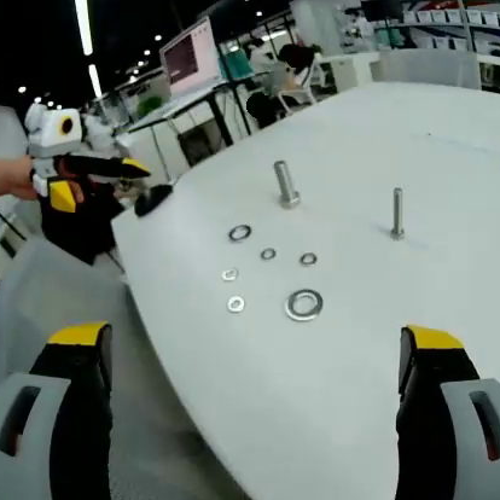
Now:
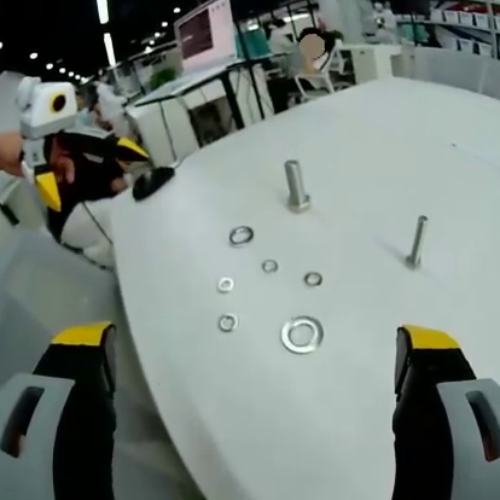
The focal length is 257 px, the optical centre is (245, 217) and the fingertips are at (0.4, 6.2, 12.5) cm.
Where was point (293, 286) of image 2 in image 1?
[290, 267]
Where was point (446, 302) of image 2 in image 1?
[431, 266]
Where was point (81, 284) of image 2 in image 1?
[92, 293]
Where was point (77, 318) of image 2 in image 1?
[79, 320]
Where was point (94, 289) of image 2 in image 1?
[105, 297]
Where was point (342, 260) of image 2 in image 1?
[333, 241]
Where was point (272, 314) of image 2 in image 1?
[273, 293]
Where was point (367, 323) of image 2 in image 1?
[362, 292]
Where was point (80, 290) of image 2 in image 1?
[90, 299]
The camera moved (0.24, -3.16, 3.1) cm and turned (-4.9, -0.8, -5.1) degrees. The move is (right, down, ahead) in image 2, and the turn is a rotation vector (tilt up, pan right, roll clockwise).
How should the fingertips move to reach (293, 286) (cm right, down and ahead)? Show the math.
In image 1: (290, 267)
Lens distortion: small
With the camera's turn undone = (290, 267) rotated by (4.9, 0.8, 5.1) degrees = (289, 249)
Parallax in y = 249 - 286 = -37 px
Pixels from centre = 249 - 217 = 32 px
Depth = (focal length * move down - pixels from centre * move ahead) / parallax = (257 * (-3.16) - 32 * 3.1) / (-37) = (-812.12 - 99.2) / (-37) = -911.32 / (-37) = 24.6 cm
Right of the camera: about 4.7 cm
Down from the camera: about 6.8 cm
From the fingertips = (right, down, depth) - fingertips = (4.7, 6.8, 24.6) - (0.4, 6.2, 12.5) = (4.3, 0.6, 12.1) cm
Between the fingers? no
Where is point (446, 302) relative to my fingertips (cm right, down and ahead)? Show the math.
In image 1: (431, 266)
Lens distortion: too large to triangulate
Depth: about 16.7 cm
Right of the camera: about 17.8 cm
Down from the camera: about 7.5 cm
From the fingertips = (right, down, depth) - fingertips = (17.8, 7.5, 16.7) - (0.4, 6.2, 12.5) = (17.4, 1.3, 4.2) cm
Between the fingers? no
